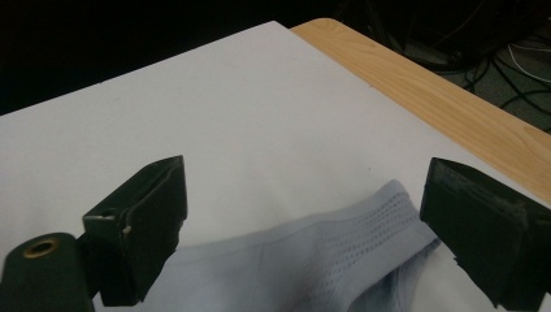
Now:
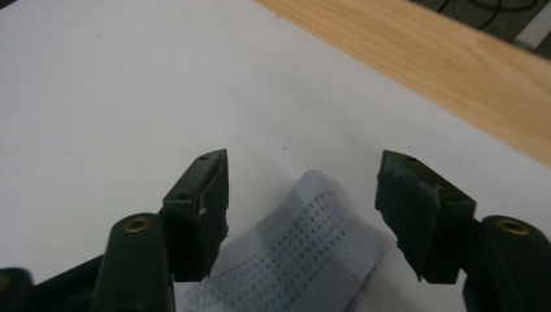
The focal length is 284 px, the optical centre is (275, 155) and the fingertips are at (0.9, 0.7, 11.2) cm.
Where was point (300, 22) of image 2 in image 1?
[384, 93]
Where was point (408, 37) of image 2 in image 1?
[467, 116]
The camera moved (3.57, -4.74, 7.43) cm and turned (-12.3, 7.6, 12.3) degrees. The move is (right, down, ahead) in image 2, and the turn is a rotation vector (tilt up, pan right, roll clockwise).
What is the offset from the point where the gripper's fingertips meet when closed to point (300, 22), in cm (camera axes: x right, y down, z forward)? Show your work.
In image 1: (384, 93)
Lens distortion: small
With the camera's turn undone = (384, 93) rotated by (12.3, -7.6, -12.3) degrees = (327, 10)
Parallax in x = 327 - 300 = 27 px
Pixels from centre = 327 - 275 = 52 px
Depth = (focal length · move right - pixels from centre · move ahead) / parallax = (284 · 3.57 - 52 · 7.43) / 27 = (1013.88 - 386.36) / 27 = 627.52 / 27 = 23.2 cm
Right of the camera = (x - centre x) · depth / focal length = (300 - 275) · 23.2 / 284 = 2.0 cm
Down from the camera = (y - centre y) · depth / focal length = (22 - 155) · 23.2 / 284 = -10.9 cm
Offset = (right, down, depth) - fingertips = (2.0, -10.9, 23.2) - (0.9, 0.7, 11.2) = (1.1, -11.6, 12.0) cm
Between the fingers? no
